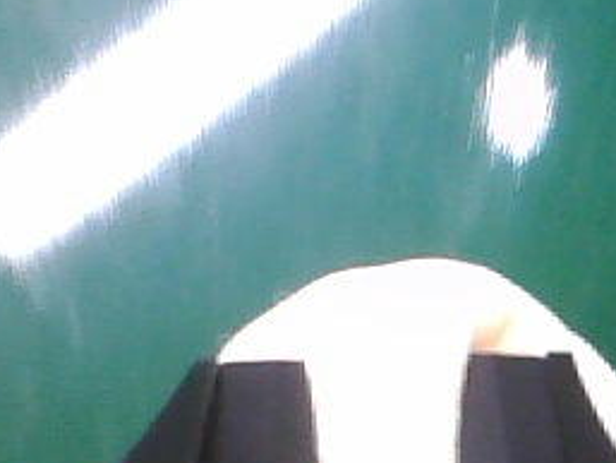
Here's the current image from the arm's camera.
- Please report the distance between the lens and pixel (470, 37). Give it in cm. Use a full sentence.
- Pixel (470, 37) lies at roughly 21.8 cm from the camera.
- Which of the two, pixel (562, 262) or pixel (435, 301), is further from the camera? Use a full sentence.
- In this photo, of pixel (562, 262) and pixel (435, 301), the more distant one is pixel (562, 262).
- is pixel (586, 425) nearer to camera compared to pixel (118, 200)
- Yep.
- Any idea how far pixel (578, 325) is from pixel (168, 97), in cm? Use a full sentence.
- Going straight from pixel (578, 325) to pixel (168, 97) covers 8.6 cm.
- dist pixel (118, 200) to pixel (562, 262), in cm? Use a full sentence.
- A string stretched from pixel (118, 200) to pixel (562, 262) would measure 8.1 cm.
